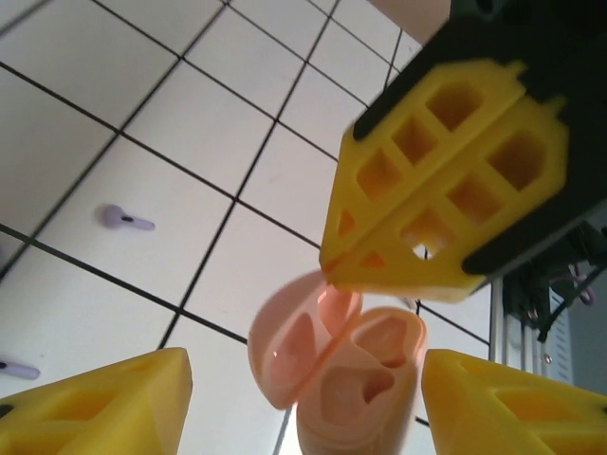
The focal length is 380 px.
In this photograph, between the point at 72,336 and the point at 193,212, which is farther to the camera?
the point at 193,212

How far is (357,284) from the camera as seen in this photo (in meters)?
0.096

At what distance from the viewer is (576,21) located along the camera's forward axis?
0.079 m

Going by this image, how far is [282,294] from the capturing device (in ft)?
0.322

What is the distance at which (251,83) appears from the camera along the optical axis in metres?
0.360

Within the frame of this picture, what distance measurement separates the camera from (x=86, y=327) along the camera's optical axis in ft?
0.740

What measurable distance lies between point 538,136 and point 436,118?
2.1 cm

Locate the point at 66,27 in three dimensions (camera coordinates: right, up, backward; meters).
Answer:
(-0.183, 0.158, -0.290)

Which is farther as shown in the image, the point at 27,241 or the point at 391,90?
the point at 27,241

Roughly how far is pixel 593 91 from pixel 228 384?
0.247m

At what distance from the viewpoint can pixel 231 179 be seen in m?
0.312

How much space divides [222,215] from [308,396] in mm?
223

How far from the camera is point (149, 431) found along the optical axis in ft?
0.224

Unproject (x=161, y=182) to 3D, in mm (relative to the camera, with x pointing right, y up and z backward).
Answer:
(-105, 35, -281)

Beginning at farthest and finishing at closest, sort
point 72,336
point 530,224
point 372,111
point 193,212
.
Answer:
1. point 193,212
2. point 72,336
3. point 372,111
4. point 530,224

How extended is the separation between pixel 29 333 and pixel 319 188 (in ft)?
0.797

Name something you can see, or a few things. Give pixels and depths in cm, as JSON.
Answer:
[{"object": "open pink case", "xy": [332, 370], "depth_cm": 9.4}]

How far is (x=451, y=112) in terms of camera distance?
0.090 meters
